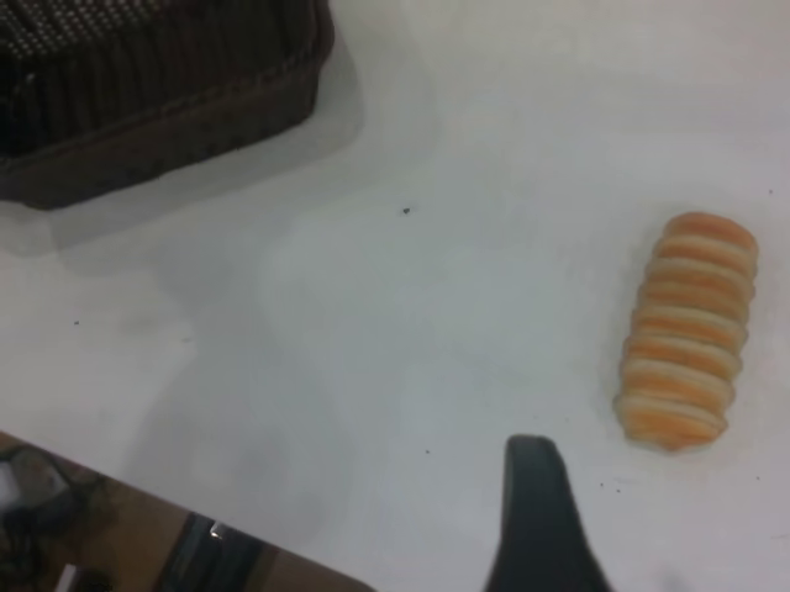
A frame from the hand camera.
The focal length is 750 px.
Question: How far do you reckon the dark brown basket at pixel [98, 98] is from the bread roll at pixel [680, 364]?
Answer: I'd say 46.8 cm.

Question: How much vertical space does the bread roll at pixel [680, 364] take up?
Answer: It stands 4.4 cm high.

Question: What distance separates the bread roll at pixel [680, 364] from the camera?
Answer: Maybe 43.0 cm.

